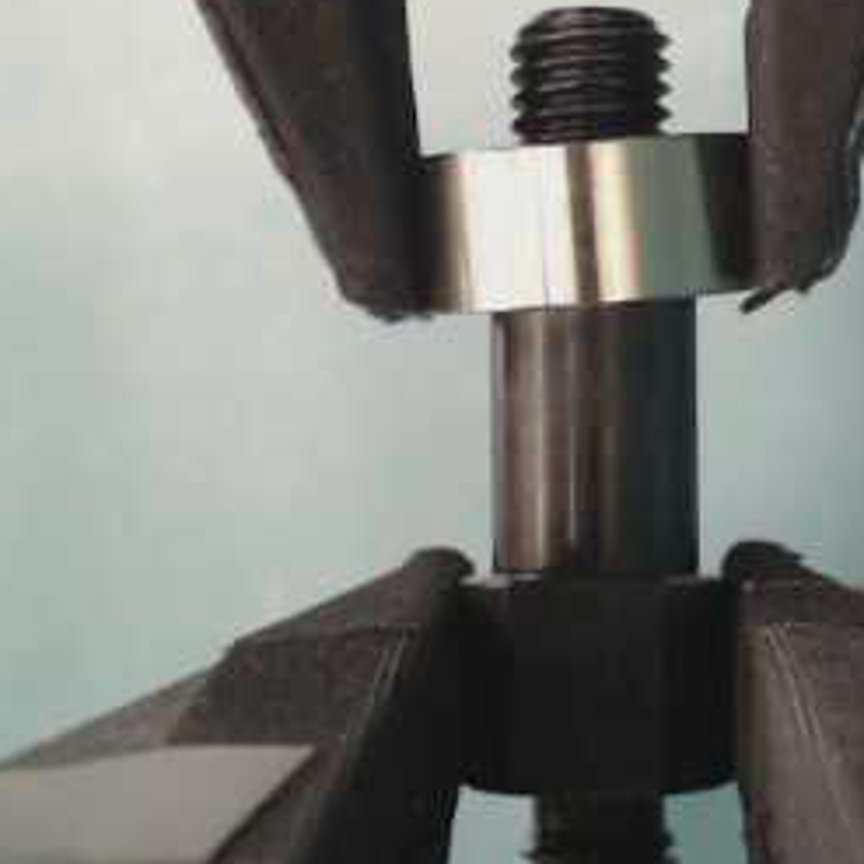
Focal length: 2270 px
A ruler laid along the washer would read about 2.0 centimeters.
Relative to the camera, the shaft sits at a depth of 16.1 centimeters.
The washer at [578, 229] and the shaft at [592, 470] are 1.7 centimeters apart.
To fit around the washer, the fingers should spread 1.1 centimeters.
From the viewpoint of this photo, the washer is 15.7 centimeters away.
